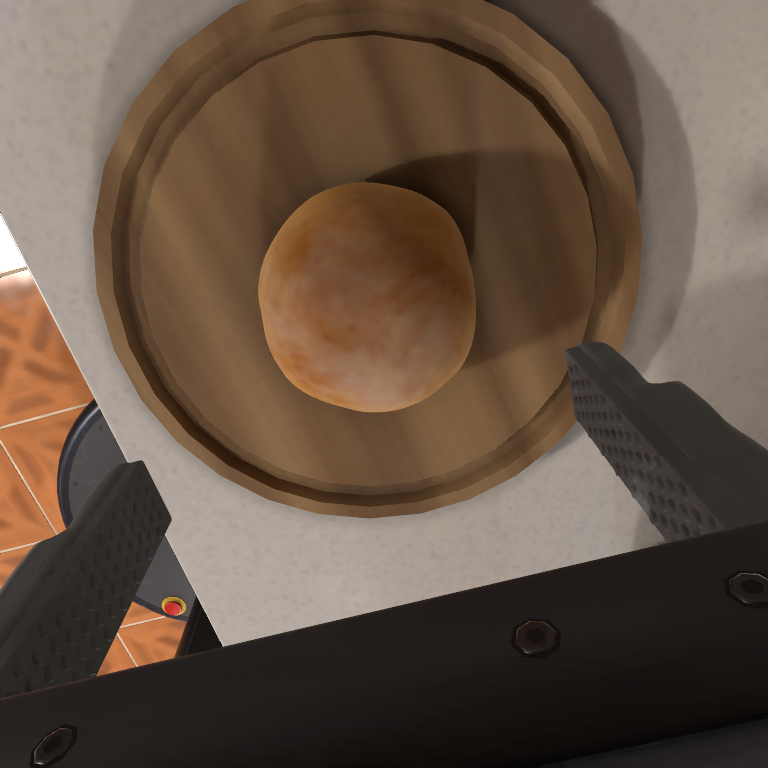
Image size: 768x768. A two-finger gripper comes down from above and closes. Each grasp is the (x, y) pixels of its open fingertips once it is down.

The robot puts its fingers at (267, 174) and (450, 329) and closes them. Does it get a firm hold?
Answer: No

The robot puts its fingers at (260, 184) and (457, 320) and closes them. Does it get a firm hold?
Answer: No

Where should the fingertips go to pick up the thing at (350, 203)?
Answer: [[252, 298], [487, 291]]

